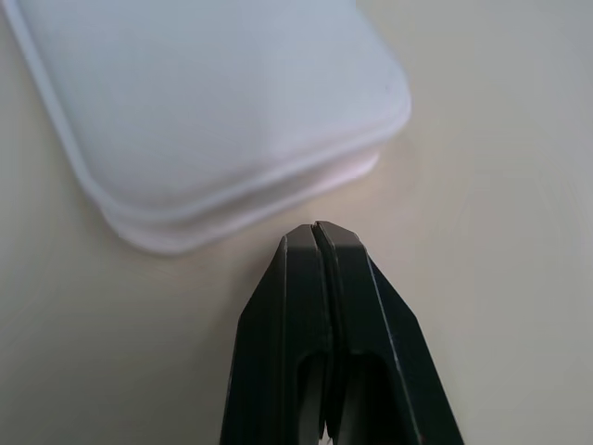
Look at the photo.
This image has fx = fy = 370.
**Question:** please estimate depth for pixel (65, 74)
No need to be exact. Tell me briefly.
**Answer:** In camera coordinates, pixel (65, 74) has a depth of 0.08 m.

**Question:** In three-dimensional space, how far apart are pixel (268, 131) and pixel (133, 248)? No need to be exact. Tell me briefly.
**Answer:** From pixel (268, 131) to pixel (133, 248) it is 0.04 m.

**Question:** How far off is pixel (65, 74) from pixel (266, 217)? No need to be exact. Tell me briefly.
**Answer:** The actual distance between pixel (266, 217) and pixel (65, 74) is close to 0.06 m.

